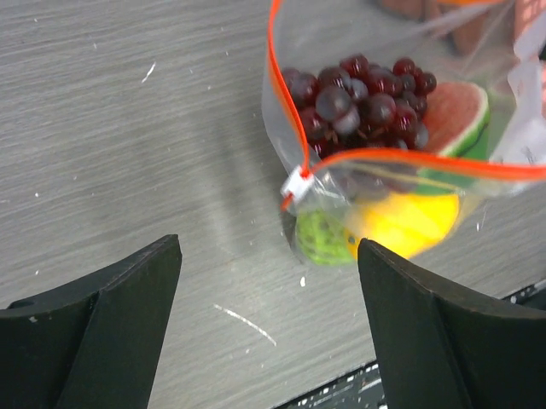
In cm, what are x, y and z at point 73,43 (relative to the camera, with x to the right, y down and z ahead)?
(-19.4, -15.8, 32.2)

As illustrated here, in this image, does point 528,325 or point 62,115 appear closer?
point 528,325

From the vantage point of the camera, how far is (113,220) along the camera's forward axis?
0.326m

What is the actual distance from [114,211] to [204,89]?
6.03 inches

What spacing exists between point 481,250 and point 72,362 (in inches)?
18.07

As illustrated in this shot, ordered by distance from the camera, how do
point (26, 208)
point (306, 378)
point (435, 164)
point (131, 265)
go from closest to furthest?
point (131, 265)
point (435, 164)
point (26, 208)
point (306, 378)

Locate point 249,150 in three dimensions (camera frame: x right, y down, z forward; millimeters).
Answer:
(-25, -59, 356)

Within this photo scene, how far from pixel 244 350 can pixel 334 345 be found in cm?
10.1

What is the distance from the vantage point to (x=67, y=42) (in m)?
0.321

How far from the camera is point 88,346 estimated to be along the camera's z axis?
0.247 feet

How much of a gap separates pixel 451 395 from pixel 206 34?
0.371 meters

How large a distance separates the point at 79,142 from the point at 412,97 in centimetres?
29.9

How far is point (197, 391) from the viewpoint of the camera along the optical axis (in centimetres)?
33.8

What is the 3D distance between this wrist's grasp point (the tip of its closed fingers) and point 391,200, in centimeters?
12.4

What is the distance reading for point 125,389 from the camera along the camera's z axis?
0.309 ft

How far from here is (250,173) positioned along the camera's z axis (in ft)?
1.166

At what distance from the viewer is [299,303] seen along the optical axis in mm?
363

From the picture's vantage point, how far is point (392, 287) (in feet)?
0.350

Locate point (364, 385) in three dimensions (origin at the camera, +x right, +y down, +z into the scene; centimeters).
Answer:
(10.4, 20.3, 37.6)

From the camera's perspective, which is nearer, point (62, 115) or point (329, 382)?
point (62, 115)

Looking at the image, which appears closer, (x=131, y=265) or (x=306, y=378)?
(x=131, y=265)

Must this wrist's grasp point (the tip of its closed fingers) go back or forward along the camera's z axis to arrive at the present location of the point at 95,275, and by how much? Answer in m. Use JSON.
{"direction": "back", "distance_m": 0.048}

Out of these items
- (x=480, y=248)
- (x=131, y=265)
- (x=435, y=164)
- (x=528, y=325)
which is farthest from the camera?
(x=480, y=248)

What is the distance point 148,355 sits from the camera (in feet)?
0.363

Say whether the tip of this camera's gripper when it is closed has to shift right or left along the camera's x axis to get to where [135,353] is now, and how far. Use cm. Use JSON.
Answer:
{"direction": "left", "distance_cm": 4.0}

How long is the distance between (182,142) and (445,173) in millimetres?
260

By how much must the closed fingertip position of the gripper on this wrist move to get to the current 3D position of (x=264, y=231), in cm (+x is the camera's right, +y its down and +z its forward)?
(-0.7, 1.0, 20.7)
